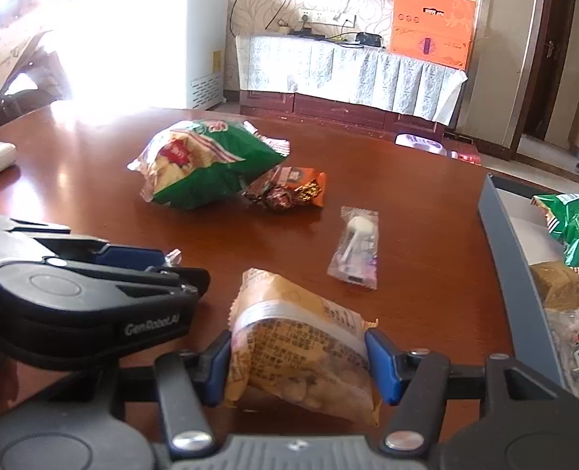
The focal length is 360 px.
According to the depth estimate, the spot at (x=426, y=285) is 253 millimetres from the camera.
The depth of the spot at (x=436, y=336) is 212 millimetres.
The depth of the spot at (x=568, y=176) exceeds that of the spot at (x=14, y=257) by 1968 millimetres.
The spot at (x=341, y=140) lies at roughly 498 millimetres from the camera.
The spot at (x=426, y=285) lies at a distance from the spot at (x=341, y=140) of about 301 millimetres.
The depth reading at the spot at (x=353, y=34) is 1999 millimetres.
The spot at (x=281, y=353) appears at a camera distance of 105 millimetres.
